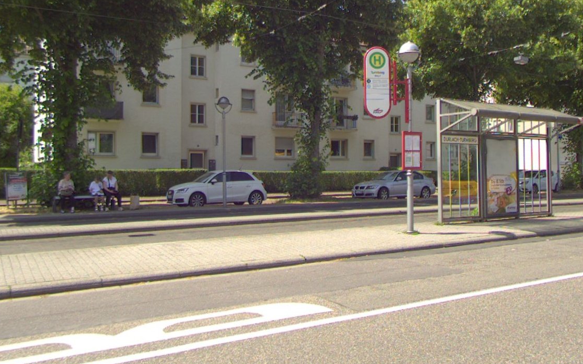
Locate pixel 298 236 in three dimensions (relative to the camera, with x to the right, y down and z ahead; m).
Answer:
(0.13, 0.93, 9.38)

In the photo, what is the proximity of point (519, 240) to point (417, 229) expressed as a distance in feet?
6.12

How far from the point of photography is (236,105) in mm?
32656

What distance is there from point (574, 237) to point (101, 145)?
24.9m

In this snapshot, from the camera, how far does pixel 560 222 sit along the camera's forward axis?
12.0 metres

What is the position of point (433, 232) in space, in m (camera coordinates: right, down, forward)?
(2.79, 0.94, 10.30)

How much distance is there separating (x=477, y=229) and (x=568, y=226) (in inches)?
106

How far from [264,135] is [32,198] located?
743 inches

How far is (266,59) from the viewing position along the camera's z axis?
21310 mm

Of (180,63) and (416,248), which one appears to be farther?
(180,63)

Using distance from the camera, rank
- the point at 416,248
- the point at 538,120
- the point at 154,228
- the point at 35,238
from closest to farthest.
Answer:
the point at 416,248, the point at 35,238, the point at 154,228, the point at 538,120

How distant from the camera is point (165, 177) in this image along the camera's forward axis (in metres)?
26.1

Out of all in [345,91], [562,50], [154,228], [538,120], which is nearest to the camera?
[154,228]

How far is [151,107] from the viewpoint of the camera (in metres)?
29.7

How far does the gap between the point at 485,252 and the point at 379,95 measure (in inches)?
141

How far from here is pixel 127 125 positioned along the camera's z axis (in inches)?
1141

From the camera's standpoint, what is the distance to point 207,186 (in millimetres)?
19224

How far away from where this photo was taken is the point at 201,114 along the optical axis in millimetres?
32109

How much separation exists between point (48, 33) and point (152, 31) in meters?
3.62

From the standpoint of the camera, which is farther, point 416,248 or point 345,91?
point 345,91

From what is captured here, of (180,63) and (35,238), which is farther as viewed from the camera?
(180,63)

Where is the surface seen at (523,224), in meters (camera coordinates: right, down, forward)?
(5.11, 0.88, 11.62)

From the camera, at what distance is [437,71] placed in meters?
25.7
